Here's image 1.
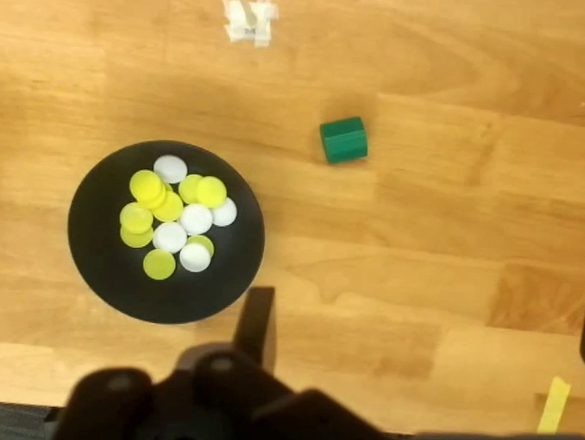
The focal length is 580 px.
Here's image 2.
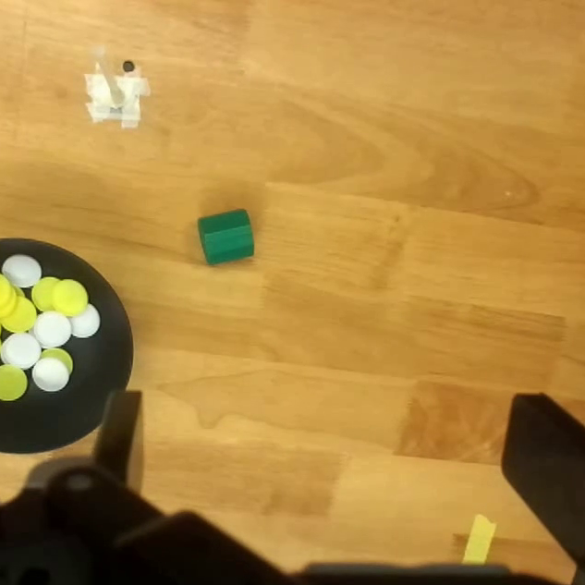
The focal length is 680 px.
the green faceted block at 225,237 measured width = 4 cm
